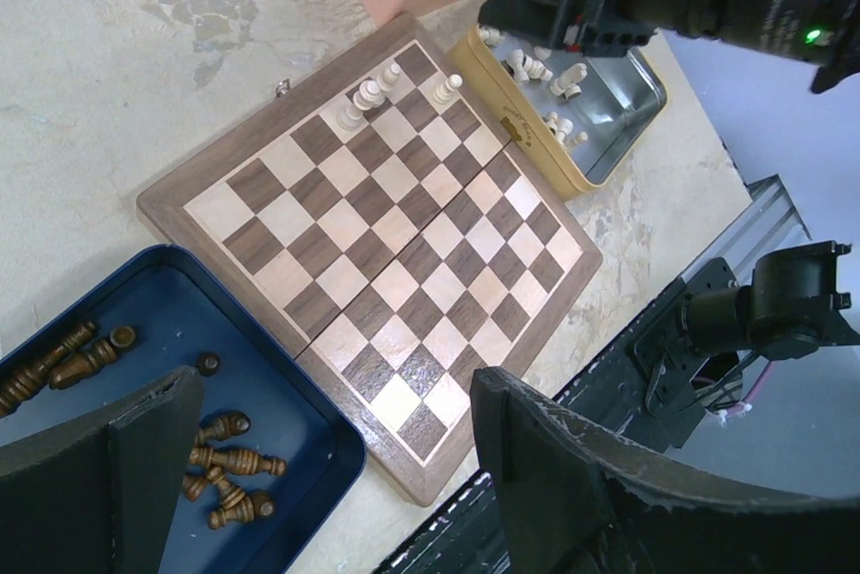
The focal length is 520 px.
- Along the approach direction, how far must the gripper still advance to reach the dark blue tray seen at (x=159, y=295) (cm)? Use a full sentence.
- In the pointing direction, the distance still to close between the jaws and the dark blue tray is 14.0 cm.
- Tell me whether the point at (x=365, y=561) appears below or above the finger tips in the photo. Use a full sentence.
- The point at (x=365, y=561) appears below the finger tips in the photo.
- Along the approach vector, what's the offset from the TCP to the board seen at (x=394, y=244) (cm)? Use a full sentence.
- In the pointing direction, the distance still to close between the jaws and the board seen at (x=394, y=244) is 20.7 cm.
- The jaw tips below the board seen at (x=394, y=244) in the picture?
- Yes.
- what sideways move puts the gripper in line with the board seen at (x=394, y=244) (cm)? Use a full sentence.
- The left/right gap between the gripper fingers and the board seen at (x=394, y=244) measures 2.7 cm right.
